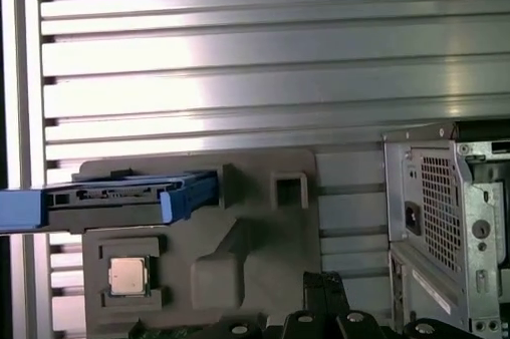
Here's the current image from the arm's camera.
Tell me if the processor chip @ (130, 274) would slide into a 6 cm opening without touching the sides.
Yep.

how far between the disk @ (119, 195) and the processor chip @ (130, 274)
16.5 cm.

Who's farther from the camera here, the disk @ (119, 195) or the processor chip @ (130, 274)?
The processor chip.

